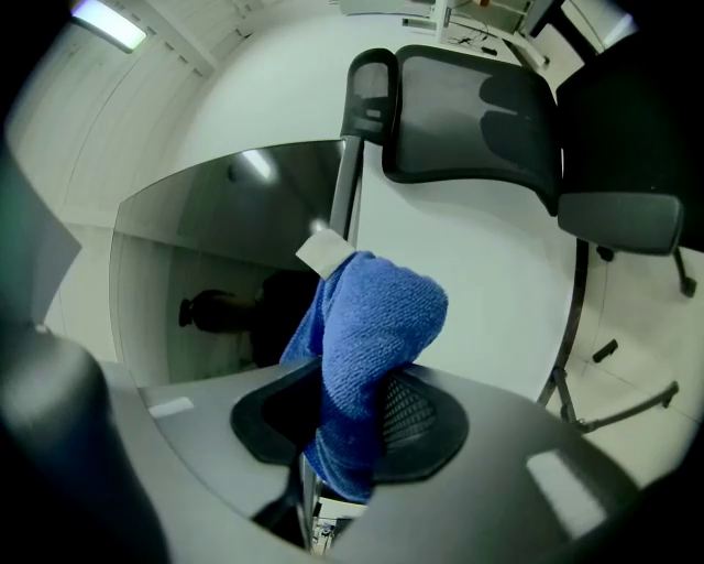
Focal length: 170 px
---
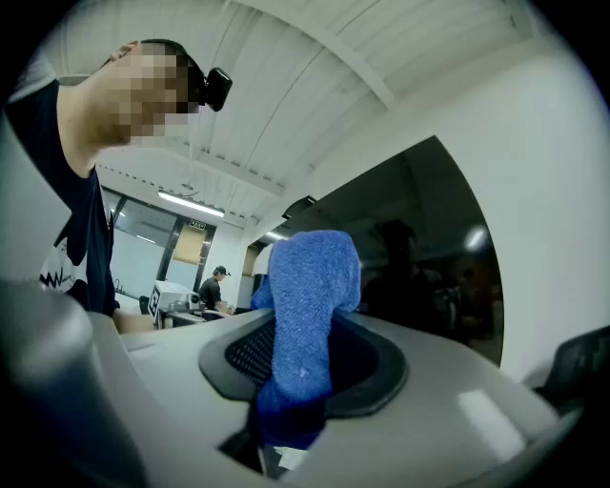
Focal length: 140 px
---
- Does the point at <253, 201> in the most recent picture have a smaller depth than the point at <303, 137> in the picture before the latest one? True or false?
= False.
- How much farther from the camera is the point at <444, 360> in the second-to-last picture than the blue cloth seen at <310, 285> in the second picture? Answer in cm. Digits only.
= 43.0
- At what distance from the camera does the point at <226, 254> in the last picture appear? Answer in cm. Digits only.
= 295.5
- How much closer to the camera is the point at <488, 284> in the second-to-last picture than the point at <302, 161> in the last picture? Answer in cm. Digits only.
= 125.1
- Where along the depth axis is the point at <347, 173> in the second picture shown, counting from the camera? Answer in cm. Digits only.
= 113.6
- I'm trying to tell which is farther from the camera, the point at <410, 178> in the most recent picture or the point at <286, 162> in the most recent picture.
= point at <286, 162> in the most recent picture
